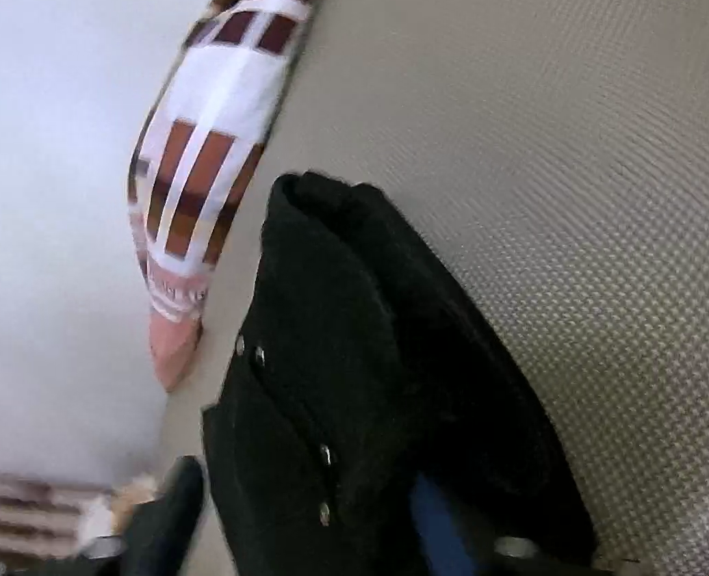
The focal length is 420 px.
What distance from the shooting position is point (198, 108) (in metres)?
0.436

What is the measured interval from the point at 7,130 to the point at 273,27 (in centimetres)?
48.0

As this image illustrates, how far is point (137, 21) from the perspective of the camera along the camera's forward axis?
1.586 ft

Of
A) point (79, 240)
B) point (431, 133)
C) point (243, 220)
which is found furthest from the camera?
point (79, 240)

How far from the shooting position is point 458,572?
6.9cm

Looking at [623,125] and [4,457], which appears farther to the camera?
[4,457]

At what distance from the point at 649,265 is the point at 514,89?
98mm

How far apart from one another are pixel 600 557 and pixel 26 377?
43.43 inches

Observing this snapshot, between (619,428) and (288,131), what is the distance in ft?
1.296

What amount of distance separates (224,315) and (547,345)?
1.312 ft

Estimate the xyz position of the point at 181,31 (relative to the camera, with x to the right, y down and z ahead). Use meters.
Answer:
(-0.242, -0.404, 0.518)

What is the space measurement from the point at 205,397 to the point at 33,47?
2.012ft

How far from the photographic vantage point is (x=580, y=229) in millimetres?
126

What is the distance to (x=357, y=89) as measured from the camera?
0.292 meters

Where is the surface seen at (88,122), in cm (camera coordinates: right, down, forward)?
(-41.4, -29.0, 55.2)

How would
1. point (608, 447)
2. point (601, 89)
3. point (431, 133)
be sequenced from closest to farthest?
point (608, 447) → point (601, 89) → point (431, 133)

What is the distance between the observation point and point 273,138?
453mm

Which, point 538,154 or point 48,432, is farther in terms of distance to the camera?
point 48,432

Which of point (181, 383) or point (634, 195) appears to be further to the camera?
point (181, 383)

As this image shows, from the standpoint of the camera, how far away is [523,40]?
15.8 centimetres

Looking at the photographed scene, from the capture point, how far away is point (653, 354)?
0.096 m

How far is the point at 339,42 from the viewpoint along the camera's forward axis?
345 mm

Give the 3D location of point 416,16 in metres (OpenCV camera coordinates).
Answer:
(0.046, -0.183, 0.239)
